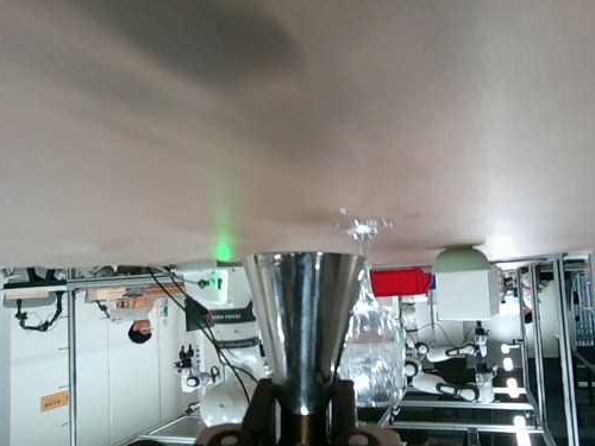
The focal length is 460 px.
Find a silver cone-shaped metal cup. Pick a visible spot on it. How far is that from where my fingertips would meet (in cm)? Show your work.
Where the fingertips would meet: pixel (304, 423), depth ≈ 16.4 cm
Silver cone-shaped metal cup: pixel (304, 290), depth ≈ 13.2 cm
Forward = object depth - fingertip depth = 13.2 - 16.4 = -3.2 cm
Right of the fingertips ≈ 0.2 cm
Down from the fingertips ≈ -5.0 cm
Total distance = √(forward² + right² + down²) = √((-3.2)² + 0.2² + (-5.0)²) = 5.9 cm
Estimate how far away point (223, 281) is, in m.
1.12
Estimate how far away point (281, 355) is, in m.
0.14
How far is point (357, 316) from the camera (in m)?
0.50
